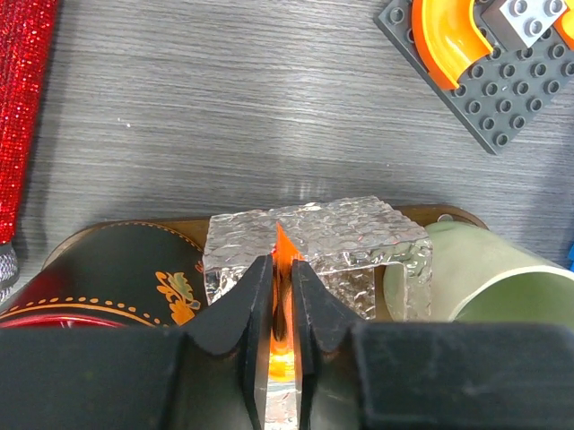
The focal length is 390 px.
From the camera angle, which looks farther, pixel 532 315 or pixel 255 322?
pixel 532 315

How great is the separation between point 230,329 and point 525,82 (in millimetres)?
272

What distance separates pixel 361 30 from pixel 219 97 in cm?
10.0

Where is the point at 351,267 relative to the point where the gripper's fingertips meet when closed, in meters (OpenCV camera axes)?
(0.032, 0.005, 0.024)

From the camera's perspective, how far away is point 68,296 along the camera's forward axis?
137 millimetres

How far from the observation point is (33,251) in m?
0.257

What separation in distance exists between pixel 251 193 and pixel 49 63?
14.5 centimetres

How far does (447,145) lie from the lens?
0.275 metres

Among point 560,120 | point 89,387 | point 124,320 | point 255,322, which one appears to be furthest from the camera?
point 560,120

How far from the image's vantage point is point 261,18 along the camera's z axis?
0.779 ft

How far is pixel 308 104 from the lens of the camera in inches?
10.03

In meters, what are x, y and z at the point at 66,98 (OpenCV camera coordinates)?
(-0.135, -0.072, 0.235)

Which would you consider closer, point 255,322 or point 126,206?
point 255,322

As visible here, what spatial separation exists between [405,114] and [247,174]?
11.6 centimetres

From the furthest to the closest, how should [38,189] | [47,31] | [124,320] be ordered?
[38,189] > [47,31] > [124,320]

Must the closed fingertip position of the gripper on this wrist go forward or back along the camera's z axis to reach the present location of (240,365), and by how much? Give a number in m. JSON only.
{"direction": "back", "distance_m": 0.083}

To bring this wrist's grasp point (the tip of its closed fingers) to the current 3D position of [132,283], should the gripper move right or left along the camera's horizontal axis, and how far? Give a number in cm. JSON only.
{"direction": "left", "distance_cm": 6.0}

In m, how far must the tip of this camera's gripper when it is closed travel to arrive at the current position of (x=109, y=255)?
0.083

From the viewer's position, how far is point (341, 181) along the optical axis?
0.892ft

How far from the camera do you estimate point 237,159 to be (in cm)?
25.8

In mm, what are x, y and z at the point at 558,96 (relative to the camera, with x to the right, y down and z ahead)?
(195, -85, 276)

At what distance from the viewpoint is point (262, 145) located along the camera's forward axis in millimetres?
258

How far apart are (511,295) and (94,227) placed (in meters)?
0.268

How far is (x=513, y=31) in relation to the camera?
23.3cm

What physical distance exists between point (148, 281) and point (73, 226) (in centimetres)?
12.5

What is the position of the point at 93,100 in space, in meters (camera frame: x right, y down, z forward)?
(-0.119, -0.070, 0.237)

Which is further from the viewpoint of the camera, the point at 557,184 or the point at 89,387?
the point at 557,184
